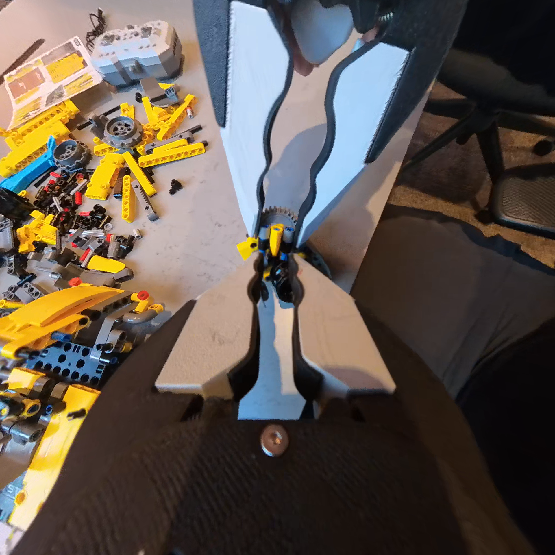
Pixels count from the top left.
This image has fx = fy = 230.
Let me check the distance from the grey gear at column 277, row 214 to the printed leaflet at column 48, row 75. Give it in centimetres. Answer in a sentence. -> The segment joining the grey gear at column 277, row 214 and the printed leaflet at column 48, row 75 has a length of 46.4 cm.
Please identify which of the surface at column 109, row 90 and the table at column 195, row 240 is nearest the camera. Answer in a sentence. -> Depth-wise, of the surface at column 109, row 90 and the table at column 195, row 240, the nearer is the table at column 195, row 240.
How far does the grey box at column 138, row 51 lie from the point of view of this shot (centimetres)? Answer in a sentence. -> The grey box at column 138, row 51 appears at a camera distance of 27.3 cm.
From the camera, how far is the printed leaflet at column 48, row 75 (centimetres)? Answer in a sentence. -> The depth of the printed leaflet at column 48, row 75 is 34.1 cm.
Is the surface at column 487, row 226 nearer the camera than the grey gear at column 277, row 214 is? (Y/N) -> N
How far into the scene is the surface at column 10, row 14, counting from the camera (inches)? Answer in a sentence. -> The camera is separated from the surface at column 10, row 14 by 16.5 in.
